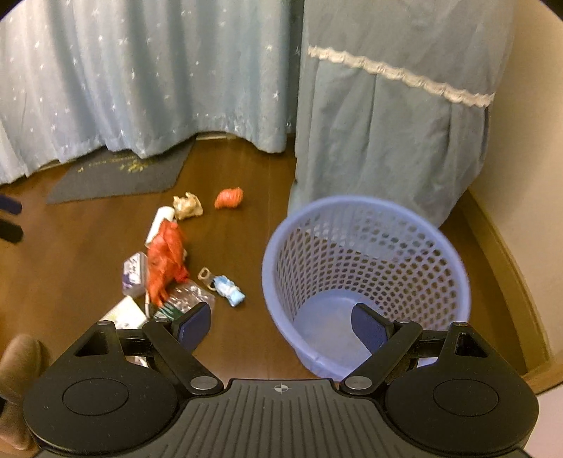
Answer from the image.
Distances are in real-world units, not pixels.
The straight-line distance between point x=140, y=155 and point x=244, y=255 is 52.1 centimeters.
The straight-line distance between point x=379, y=186 and point x=179, y=329 is 41.1 centimeters.
The straight-line distance between point x=157, y=258 and point x=367, y=89 is 45.6 centimeters.
Point x=157, y=258 lies at roughly 43.8 centimeters from the camera.
For point x=367, y=89 versus point x=379, y=186, closer to the camera is point x=367, y=89.
Relative to point x=179, y=329, point x=245, y=171 is further back by 65.2 centimeters.
Depth comparison of point x=140, y=155 and point x=244, y=255: the farther is point x=140, y=155.
